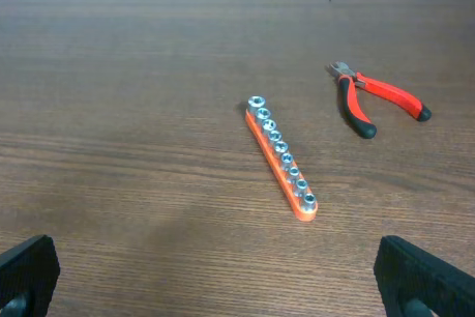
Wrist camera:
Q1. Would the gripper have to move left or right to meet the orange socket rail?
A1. Right

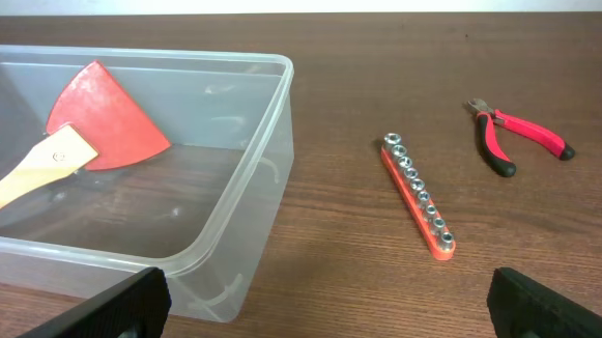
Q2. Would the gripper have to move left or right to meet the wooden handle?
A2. Left

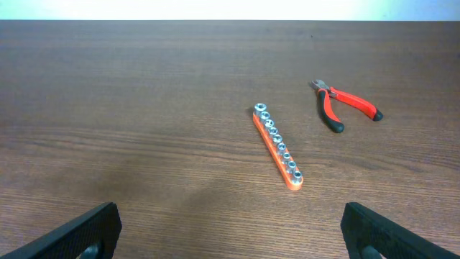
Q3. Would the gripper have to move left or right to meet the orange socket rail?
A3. Right

